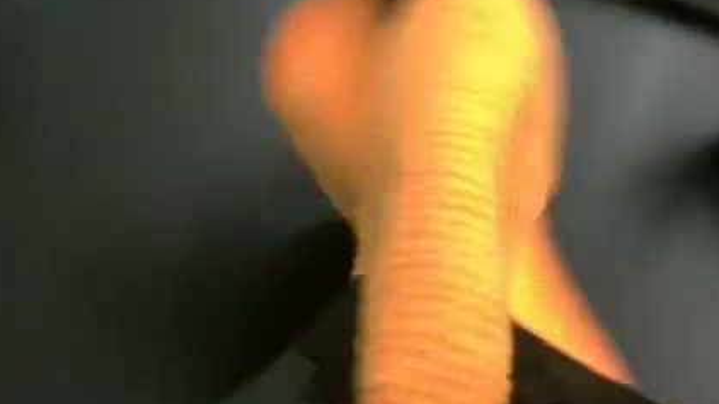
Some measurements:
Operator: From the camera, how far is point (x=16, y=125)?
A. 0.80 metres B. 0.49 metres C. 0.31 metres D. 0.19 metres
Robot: D
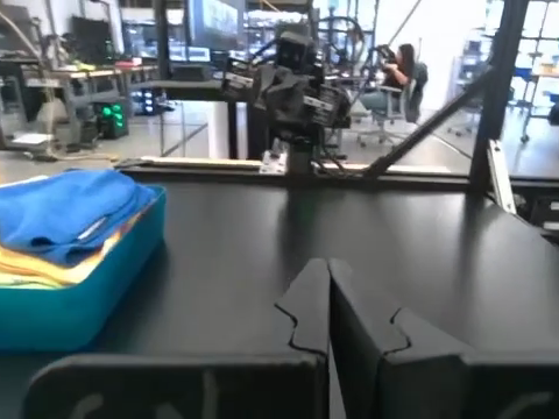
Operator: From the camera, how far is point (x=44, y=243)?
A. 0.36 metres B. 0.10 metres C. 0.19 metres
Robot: A
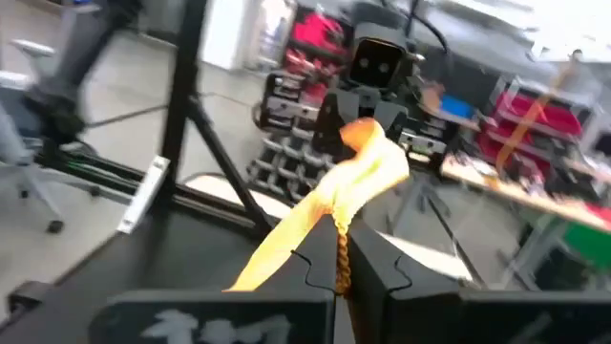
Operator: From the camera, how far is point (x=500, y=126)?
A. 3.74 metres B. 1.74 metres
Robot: A
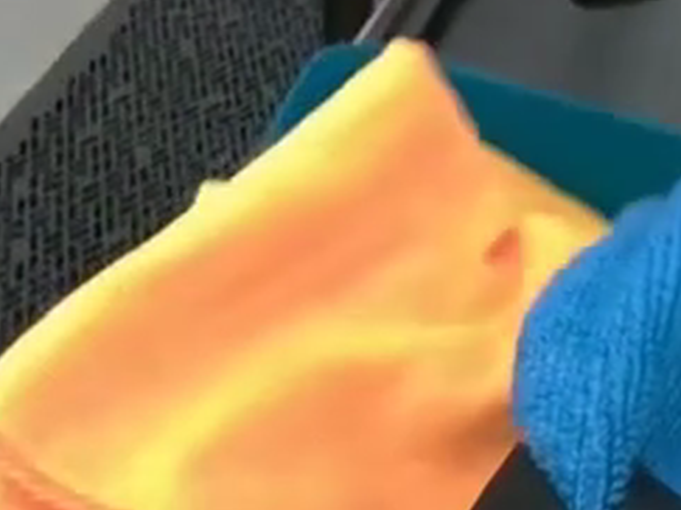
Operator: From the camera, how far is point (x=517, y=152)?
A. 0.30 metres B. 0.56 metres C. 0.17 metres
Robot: A
